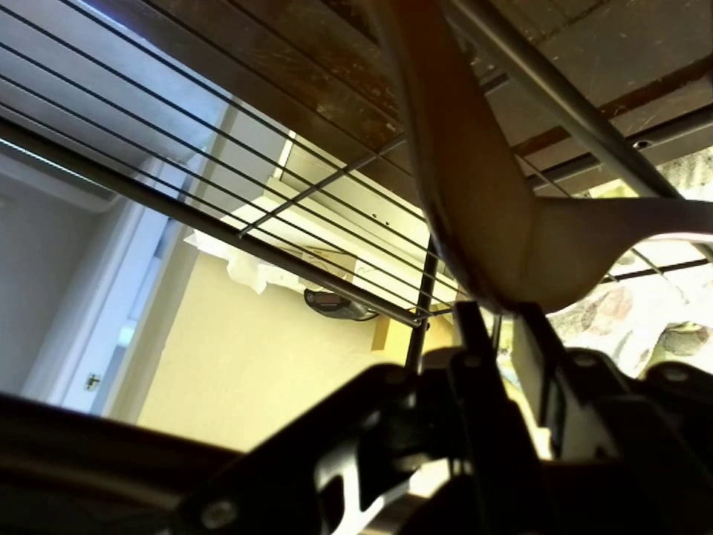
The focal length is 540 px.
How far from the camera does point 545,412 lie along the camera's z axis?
0.133 m

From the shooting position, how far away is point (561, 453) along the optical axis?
123mm

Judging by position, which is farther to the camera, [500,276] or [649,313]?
[649,313]

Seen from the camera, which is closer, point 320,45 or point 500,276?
point 500,276

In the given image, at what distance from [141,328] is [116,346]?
1.056 meters

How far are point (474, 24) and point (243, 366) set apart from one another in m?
1.178

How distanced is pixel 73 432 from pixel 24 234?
288.5 cm

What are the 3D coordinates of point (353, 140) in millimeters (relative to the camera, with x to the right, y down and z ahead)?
(-2, -114, 493)

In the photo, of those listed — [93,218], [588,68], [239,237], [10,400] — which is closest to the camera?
[10,400]

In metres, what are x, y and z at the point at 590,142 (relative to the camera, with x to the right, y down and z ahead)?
(0.103, -0.055, 0.232)

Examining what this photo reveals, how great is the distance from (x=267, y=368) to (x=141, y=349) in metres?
0.303

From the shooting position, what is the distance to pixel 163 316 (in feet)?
4.294

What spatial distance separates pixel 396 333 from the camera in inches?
55.58

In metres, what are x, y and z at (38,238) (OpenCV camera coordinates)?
(-1.441, -0.130, 2.619)

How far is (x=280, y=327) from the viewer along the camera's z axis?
133.4 cm

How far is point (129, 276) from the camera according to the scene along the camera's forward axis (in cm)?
240.0

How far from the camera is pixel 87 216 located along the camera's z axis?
8.923ft

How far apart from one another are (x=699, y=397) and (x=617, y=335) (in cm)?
123.3

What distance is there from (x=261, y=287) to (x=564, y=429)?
3.222ft

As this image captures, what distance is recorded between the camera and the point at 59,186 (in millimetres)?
2661

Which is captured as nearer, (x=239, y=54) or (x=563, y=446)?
(x=563, y=446)

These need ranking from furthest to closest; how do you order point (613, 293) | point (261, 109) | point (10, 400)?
point (613, 293) → point (261, 109) → point (10, 400)

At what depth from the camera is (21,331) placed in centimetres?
254.4
